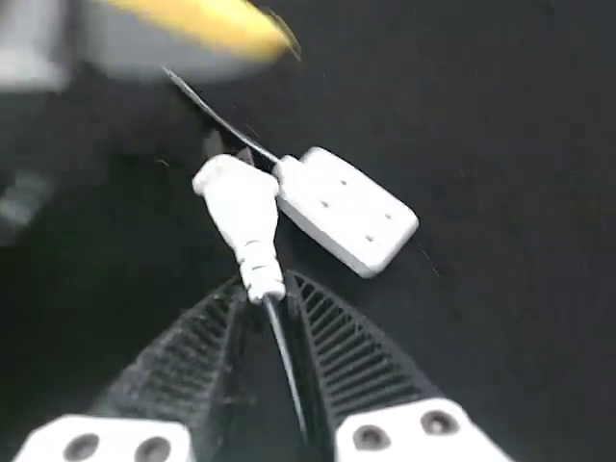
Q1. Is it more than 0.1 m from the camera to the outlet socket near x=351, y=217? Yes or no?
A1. yes

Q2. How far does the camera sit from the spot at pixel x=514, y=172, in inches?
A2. 8.2 in

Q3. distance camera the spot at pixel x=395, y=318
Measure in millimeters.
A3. 180 mm

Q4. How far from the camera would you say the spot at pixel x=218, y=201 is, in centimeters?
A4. 13.6 cm

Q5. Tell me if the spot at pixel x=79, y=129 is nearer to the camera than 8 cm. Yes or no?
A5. no

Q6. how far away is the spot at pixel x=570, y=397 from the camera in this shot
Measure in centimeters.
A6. 18.4 cm

